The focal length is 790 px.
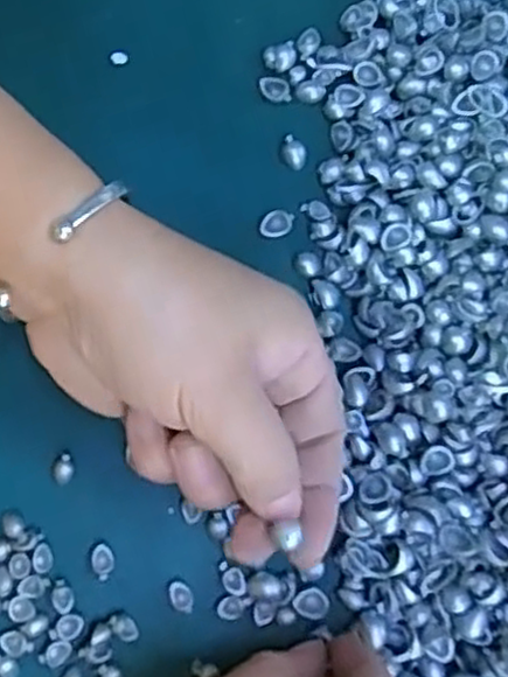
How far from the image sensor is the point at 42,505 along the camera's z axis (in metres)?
0.295

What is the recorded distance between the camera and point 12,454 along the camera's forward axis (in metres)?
0.295

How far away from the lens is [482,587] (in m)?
0.308

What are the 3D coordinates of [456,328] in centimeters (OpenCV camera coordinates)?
(7.2, -0.6, 30.8)

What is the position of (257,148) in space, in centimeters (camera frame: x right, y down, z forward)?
(0.2, -7.9, 32.2)

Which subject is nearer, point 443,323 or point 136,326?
point 136,326

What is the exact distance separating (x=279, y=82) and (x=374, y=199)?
0.062 meters

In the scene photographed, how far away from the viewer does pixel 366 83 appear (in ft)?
1.066

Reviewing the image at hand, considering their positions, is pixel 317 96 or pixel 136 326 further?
pixel 317 96

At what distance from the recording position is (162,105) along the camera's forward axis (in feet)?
1.040

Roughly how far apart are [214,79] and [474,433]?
16.7 centimetres

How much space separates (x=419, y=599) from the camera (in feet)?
1.020

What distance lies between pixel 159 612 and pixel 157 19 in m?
0.231

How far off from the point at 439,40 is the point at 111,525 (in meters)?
0.229

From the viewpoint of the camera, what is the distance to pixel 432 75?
1.039ft

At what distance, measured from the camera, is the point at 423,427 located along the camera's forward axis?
0.311 meters

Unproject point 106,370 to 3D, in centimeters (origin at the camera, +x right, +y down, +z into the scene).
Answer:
(-4.3, 0.9, 23.2)

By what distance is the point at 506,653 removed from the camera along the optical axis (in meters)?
0.307

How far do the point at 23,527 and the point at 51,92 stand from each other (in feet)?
0.552

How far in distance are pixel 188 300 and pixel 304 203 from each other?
0.110 meters
